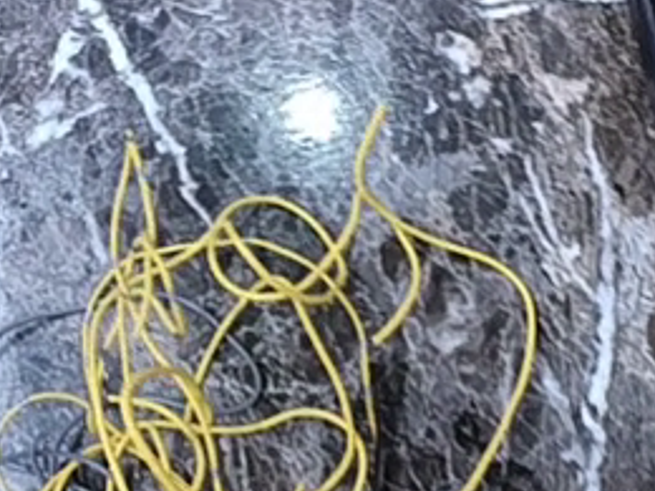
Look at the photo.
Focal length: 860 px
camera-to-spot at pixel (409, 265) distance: 25.3 centimeters
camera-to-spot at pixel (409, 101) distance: 26.9 centimeters
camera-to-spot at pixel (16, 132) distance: 26.8 centimeters
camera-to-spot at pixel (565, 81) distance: 27.0 centimeters
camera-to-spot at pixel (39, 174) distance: 26.4 centimeters
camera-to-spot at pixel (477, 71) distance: 27.1 centimeters
